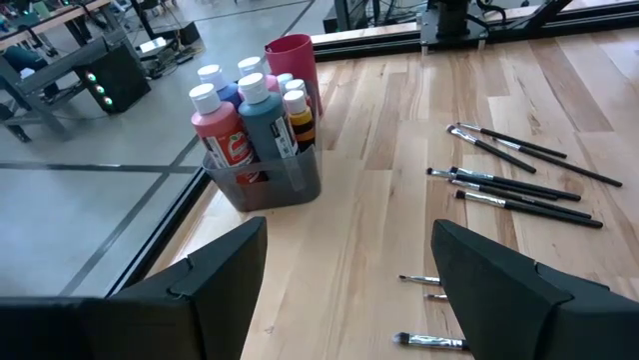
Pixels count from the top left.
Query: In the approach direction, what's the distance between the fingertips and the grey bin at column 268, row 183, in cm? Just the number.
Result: 27.4
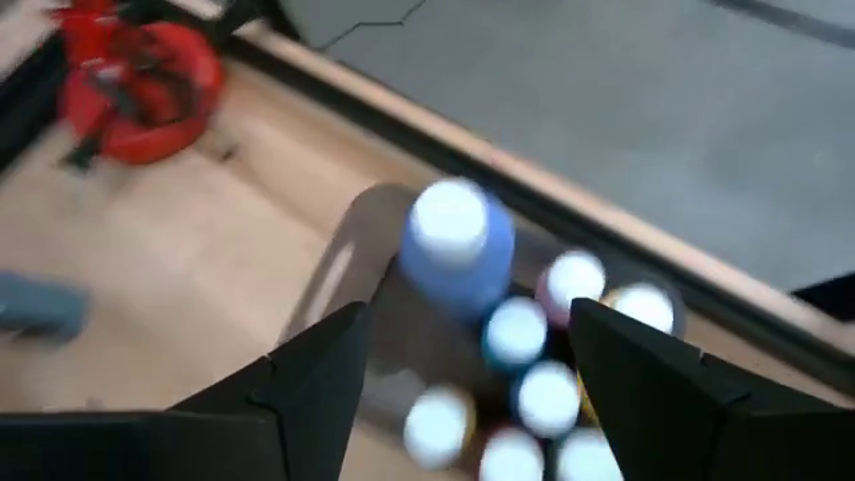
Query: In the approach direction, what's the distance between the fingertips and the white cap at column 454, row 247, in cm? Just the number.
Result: 4.8
